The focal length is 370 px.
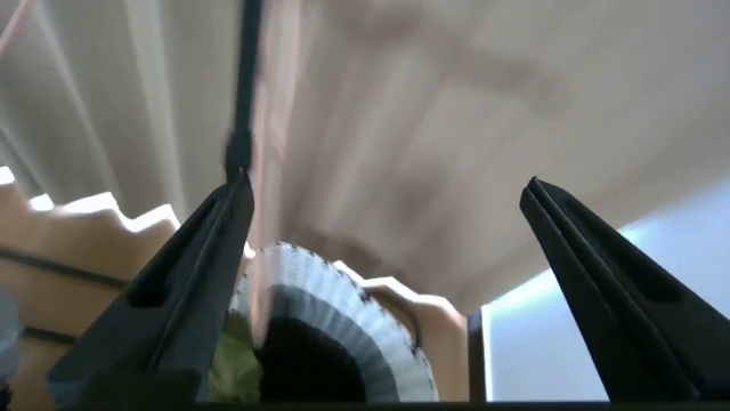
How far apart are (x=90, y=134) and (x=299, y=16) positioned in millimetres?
552

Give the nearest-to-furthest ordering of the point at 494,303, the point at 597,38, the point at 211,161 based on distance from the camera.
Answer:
the point at 597,38 → the point at 211,161 → the point at 494,303

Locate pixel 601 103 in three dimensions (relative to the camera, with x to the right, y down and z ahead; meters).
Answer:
(0.401, -0.177, 0.616)

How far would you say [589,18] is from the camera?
1.724 feet

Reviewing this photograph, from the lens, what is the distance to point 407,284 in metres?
1.257

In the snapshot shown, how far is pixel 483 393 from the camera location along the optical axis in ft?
3.597

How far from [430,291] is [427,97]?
2.547 ft

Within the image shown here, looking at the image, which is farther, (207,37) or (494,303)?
(494,303)

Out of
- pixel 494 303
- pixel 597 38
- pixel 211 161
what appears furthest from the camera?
pixel 494 303

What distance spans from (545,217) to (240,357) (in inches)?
20.77

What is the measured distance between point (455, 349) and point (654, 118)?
2.848ft

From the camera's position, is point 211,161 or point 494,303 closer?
point 211,161

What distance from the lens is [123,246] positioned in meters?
0.983

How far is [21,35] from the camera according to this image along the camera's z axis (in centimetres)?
60.5

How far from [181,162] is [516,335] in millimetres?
986

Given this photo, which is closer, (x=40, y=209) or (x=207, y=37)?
(x=207, y=37)

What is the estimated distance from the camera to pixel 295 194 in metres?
0.911

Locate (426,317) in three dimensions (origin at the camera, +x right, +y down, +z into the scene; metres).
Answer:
(0.211, 0.362, 1.231)

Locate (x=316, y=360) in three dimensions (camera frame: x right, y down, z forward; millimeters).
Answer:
(-114, 376, 922)

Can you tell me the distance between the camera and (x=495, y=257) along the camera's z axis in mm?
1043

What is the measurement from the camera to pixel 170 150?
823mm

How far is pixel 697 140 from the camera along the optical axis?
0.618 metres

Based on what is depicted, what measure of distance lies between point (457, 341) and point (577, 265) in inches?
45.76
